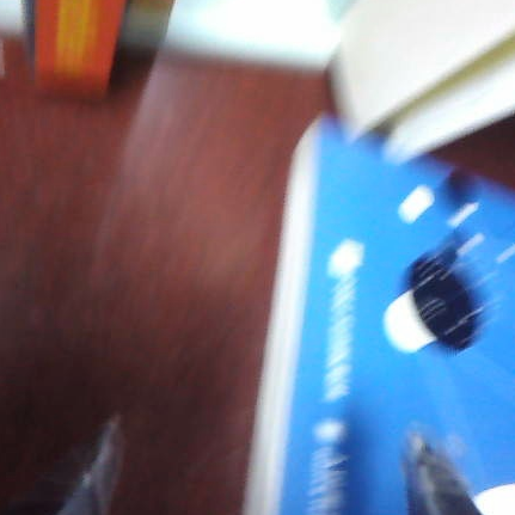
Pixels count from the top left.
how far till the fingertips are even with the blue book at pixel (478, 399)
In inches, please. Digits only.
=> 2.3
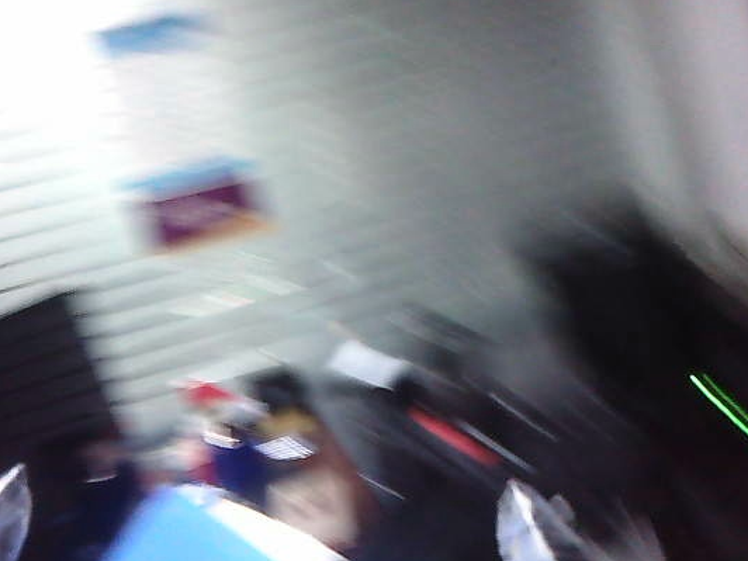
how far till the fingertips are even with the green light at pixel (695, 380)
In inches, please. Digits only.
=> 5.6
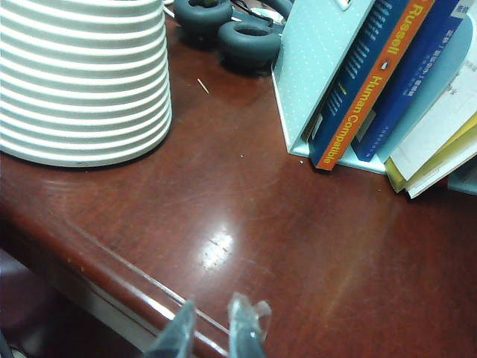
how far till the fingertips are even with the blue cover at pixel (368, 44)
In inches, please. Digits only.
=> 9.4
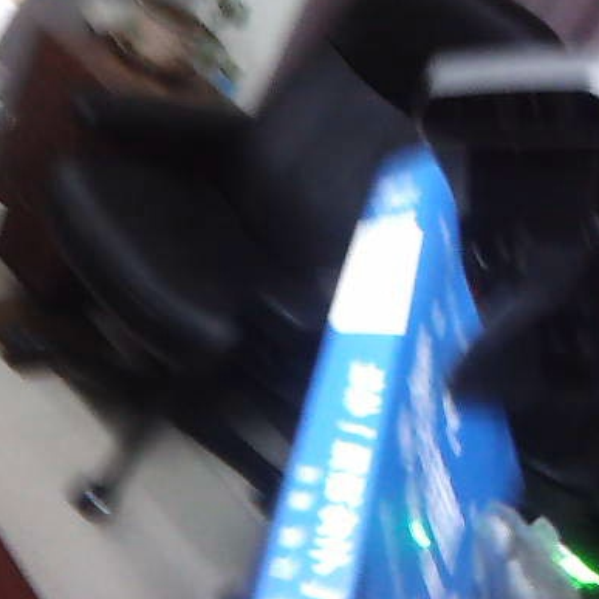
how far till the fingertips are even with the blue cover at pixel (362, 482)
In inches, please. Digits only.
=> 1.1
